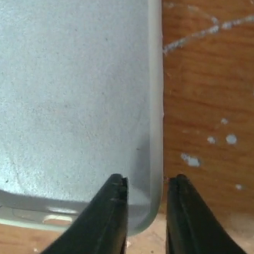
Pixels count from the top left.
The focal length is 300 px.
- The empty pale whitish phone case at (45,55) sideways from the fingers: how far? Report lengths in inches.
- From here, 1.4 inches left.
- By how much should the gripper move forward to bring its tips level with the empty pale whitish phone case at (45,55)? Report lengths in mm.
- Around 28 millimeters forward.
